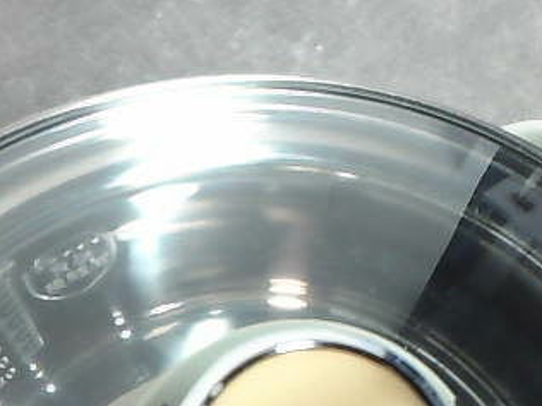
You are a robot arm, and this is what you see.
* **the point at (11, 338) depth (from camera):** 0.21m
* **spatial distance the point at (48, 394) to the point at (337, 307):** 0.09m
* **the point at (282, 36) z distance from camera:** 0.42m
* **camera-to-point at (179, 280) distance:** 0.22m
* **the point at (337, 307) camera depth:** 0.24m
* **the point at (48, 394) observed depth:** 0.22m
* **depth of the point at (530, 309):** 0.22m
